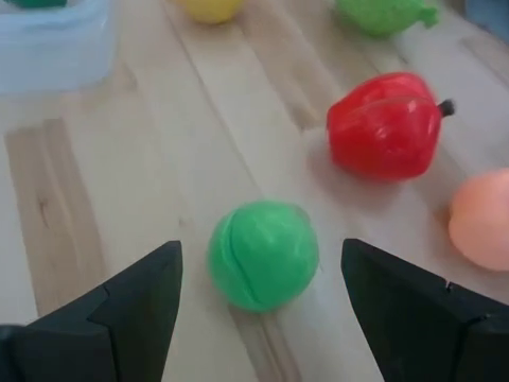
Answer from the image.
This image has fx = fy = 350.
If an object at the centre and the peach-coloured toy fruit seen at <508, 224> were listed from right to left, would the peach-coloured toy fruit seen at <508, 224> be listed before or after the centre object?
before
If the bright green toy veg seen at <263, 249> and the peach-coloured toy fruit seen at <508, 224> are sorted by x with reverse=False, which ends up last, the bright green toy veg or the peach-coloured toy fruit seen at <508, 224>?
the peach-coloured toy fruit
